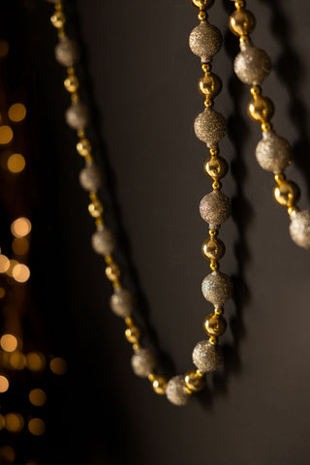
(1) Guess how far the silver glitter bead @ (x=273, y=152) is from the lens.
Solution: Roughly 37.2 centimetres
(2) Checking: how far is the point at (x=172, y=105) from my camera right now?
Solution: Roughly 45.6 centimetres
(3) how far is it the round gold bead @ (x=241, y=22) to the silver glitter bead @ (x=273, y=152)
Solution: Roughly 6.5 centimetres
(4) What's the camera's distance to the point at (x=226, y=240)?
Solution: Roughly 44.1 centimetres
